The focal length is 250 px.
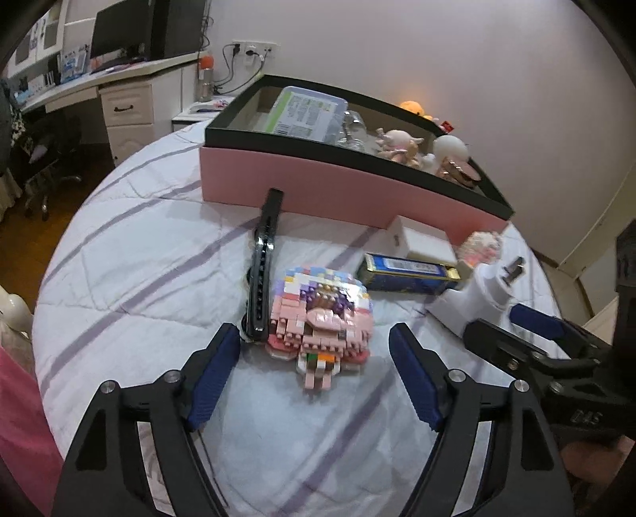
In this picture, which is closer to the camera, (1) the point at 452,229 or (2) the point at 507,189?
(1) the point at 452,229

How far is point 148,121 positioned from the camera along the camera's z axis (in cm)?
69.6

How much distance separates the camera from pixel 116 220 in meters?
0.132

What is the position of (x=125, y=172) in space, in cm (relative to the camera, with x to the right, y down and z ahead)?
(-17.3, -8.2, 16.6)

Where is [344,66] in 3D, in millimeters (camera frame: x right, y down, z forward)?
(164, -979, 936)

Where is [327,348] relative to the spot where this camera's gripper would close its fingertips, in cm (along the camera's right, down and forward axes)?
(0.7, 0.3, -2.7)

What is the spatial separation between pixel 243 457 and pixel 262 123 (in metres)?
0.318

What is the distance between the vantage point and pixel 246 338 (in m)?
0.111

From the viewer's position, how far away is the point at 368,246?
0.175 m

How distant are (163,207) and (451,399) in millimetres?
196

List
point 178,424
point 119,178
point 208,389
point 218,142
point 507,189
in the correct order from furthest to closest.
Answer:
point 507,189
point 119,178
point 218,142
point 208,389
point 178,424

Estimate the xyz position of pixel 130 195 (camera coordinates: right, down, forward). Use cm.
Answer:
(-14.5, -5.3, 15.0)

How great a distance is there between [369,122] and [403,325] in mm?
324

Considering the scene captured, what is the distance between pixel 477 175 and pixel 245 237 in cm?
23.9

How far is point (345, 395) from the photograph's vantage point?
10.5cm

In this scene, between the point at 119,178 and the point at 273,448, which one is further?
the point at 119,178

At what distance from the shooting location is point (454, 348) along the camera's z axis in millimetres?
136

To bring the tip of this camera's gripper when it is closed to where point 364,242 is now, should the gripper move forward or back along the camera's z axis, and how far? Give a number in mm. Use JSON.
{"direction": "forward", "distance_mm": 46}

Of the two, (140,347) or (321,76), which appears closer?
(140,347)

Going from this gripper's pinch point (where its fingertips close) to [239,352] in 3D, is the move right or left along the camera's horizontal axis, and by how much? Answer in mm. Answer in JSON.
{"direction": "left", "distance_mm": 34}

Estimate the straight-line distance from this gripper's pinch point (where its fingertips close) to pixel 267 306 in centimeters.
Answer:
3.2

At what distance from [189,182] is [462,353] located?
240 millimetres

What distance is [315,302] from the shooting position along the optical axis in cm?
11.2

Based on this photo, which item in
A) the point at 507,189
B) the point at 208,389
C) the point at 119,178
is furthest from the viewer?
the point at 507,189

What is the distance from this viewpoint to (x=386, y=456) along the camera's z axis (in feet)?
0.284

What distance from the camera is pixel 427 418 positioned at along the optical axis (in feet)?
0.208

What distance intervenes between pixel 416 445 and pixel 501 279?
106 mm
